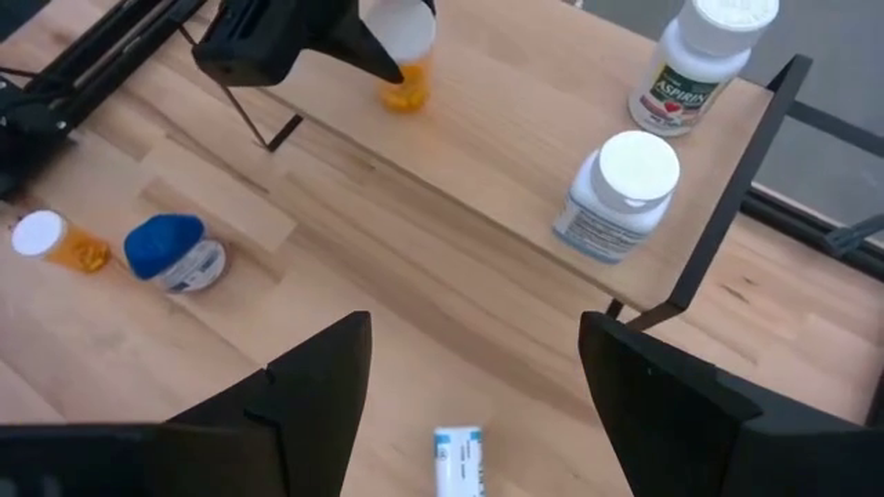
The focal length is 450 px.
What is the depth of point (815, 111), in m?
1.37
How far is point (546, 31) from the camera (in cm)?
35.4
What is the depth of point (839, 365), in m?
0.40
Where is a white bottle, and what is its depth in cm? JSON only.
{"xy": [713, 33], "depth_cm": 23.6}
